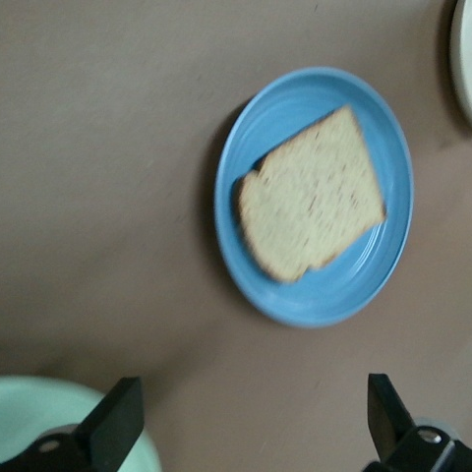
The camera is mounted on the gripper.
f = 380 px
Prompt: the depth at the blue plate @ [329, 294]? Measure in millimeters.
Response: 332 millimetres.

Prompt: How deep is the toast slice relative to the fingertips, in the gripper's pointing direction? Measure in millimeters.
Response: 149 millimetres.

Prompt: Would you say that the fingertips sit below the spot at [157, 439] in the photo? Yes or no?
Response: No.

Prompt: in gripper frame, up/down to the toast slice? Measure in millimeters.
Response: Up by 84 millimetres.

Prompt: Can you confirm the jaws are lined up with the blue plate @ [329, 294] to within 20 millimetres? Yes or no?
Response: No.

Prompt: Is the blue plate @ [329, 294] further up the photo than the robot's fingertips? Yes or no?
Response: Yes.

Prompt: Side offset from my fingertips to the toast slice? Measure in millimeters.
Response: Right by 35 millimetres.

